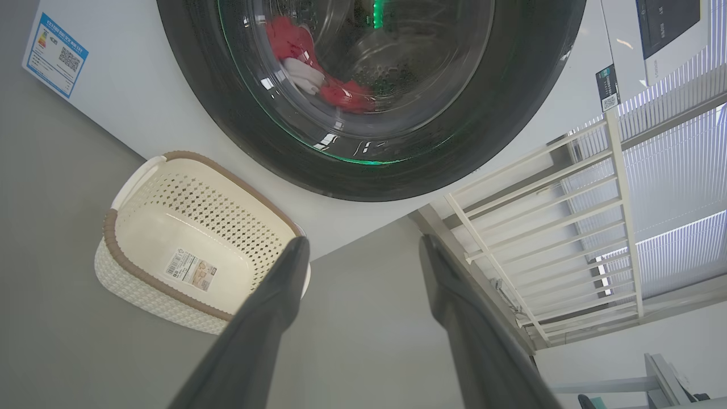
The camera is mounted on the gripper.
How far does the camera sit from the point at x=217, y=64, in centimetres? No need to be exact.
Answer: Roughly 36 cm from the viewpoint.
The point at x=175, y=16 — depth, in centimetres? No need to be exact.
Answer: 32 cm.
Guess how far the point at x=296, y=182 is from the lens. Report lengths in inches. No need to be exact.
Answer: Close to 18 in.
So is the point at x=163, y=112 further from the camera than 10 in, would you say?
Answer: Yes
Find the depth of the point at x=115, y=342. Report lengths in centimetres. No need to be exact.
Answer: The camera is 37 cm from the point at x=115, y=342.
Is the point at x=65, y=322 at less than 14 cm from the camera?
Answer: No
